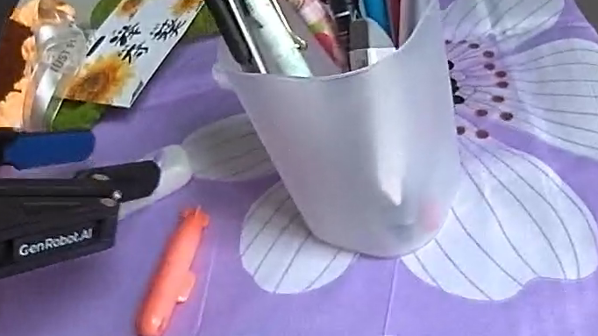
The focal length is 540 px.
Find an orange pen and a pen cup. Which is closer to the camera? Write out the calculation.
Orange pen: pixel (173, 282), depth ~ 23.4 cm
Pen cup: pixel (363, 147), depth ~ 17.1 cm
Comparison: 17.1 < 23.4
Closer: pen cup
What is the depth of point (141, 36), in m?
0.354
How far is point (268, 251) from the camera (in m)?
0.239
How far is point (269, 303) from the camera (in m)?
0.222
